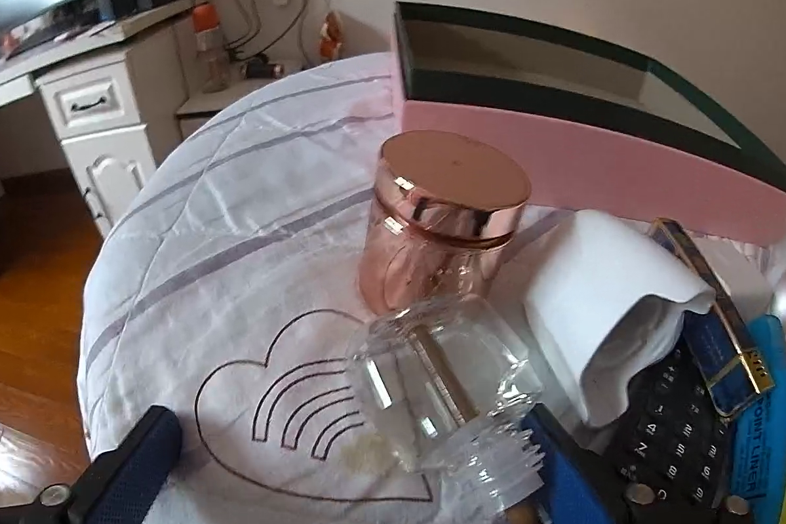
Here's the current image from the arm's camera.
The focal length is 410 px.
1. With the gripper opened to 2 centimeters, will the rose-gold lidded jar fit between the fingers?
no
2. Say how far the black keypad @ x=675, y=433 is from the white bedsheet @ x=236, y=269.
15.8 centimeters
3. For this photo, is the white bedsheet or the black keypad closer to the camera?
the black keypad
